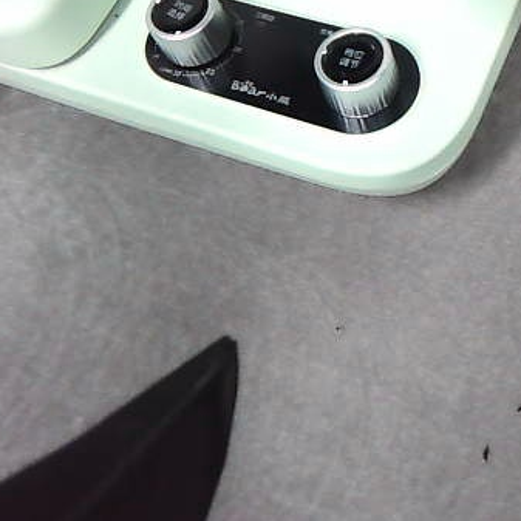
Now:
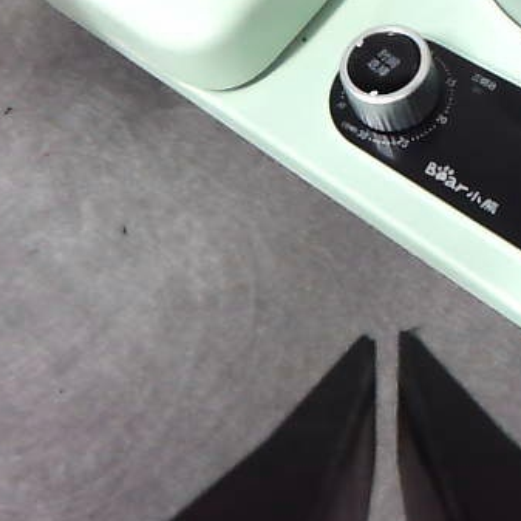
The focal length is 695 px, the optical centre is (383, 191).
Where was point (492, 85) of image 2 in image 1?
[271, 18]
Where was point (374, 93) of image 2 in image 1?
[177, 33]
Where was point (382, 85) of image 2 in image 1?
[181, 25]
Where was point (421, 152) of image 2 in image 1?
[225, 75]
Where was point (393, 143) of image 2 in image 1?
[202, 73]
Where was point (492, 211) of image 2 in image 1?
[286, 103]
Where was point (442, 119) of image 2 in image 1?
[238, 49]
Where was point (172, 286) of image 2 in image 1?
[43, 251]
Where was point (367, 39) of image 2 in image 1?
out of view
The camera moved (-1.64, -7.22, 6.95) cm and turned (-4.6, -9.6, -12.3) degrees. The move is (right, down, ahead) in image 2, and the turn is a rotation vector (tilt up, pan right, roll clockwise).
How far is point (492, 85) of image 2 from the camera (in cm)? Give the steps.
In image 1: (271, 18)
Lens distortion: small
With the camera's turn undone = (271, 18) rotated by (4.6, 9.6, 12.3) degrees = (432, -48)
Shift in y = -48 − 85 = -133 px
Pixels from centre = -48 − 191 = -239 px
Depth = (focal length × move down − pixels from centre × move ahead) ÷ shift = (695 × (-7.22) − (-239) × 6.95) ÷ (-133) = (-5017.9 − (-1661.05)) ÷ (-133) = -3356.85 ÷ (-133) = 25.2 cm
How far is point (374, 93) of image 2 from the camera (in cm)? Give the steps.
In image 1: (177, 33)
Lens distortion: small
With the camera's turn undone = (177, 33) rotated by (4.6, 9.6, 12.3) degrees = (338, -49)
Shift in y = -49 − 93 = -142 px
Pixels from centre = -49 − 191 = -240 px
Depth = (focal length × move down − pixels from centre × move ahead) ÷ shift = (695 × (-7.22) − (-240) × 6.95) ÷ (-142) = (-5017.9 − (-1668)) ÷ (-142) = -3349.9 ÷ (-142) = 23.6 cm
